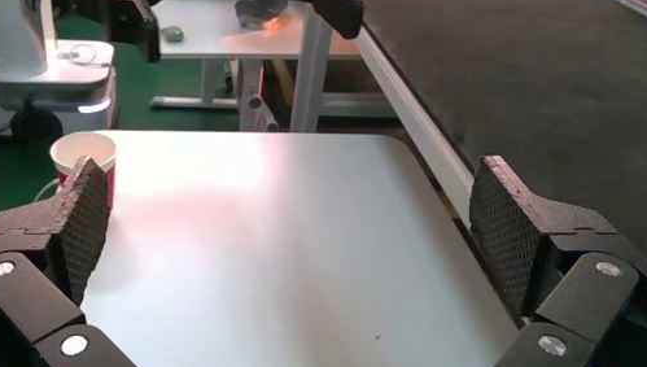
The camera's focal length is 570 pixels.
The surface at (444, 35) sits 79.5 cm from the camera.
The surface at (327, 352) sits 62.8 cm from the camera.
From where the picture was taken, the surface at (412, 285) is about 72.2 cm away.
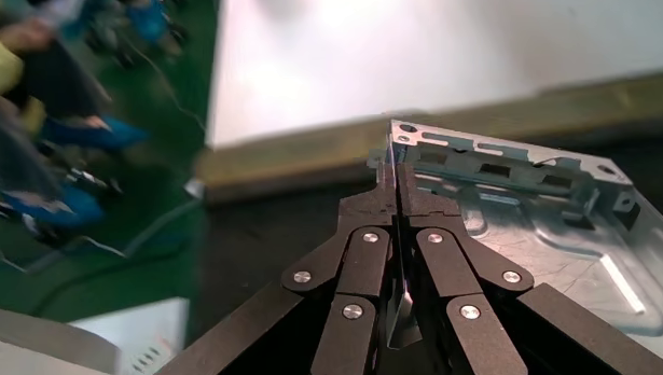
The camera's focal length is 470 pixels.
The surface at (349, 78) sits 49.6 cm from the camera.
The surface at (202, 47) sits 165.5 cm from the camera.
From where the picture was taken, the surface at (382, 258) is about 10.6 cm away.
